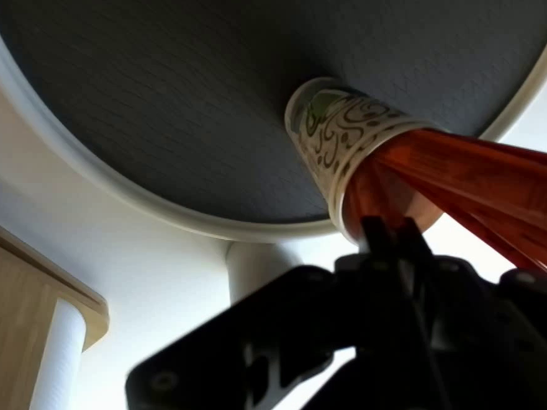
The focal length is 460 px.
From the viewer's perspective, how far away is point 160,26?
30.9 centimetres

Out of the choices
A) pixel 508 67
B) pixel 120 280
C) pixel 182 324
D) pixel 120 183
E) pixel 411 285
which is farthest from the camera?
pixel 182 324

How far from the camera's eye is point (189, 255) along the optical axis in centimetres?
43.8

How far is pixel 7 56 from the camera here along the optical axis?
29.9 cm

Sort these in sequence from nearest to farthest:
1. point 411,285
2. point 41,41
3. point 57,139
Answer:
point 411,285 → point 41,41 → point 57,139

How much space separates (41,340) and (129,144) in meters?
0.158

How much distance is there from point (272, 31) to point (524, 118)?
26.9 centimetres

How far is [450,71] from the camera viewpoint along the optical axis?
0.366 metres

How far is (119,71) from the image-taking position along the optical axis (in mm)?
319

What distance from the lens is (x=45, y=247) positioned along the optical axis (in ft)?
1.327

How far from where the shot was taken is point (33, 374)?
0.325 metres

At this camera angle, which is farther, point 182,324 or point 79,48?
point 182,324

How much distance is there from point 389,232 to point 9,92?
10.60 inches

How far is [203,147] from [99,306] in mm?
188

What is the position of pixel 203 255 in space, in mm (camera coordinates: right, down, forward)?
(-66, 49, 441)

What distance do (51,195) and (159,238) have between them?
9.4 cm

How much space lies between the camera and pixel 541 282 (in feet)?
0.374

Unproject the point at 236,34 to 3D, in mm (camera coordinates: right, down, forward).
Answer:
(-25, -120, 320)

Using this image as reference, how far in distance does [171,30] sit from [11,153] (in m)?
0.156

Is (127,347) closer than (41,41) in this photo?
No

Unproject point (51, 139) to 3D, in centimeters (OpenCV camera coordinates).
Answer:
(-15.1, -4.5, 32.3)

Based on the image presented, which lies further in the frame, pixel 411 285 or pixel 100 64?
pixel 100 64

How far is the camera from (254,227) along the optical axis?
1.304 feet
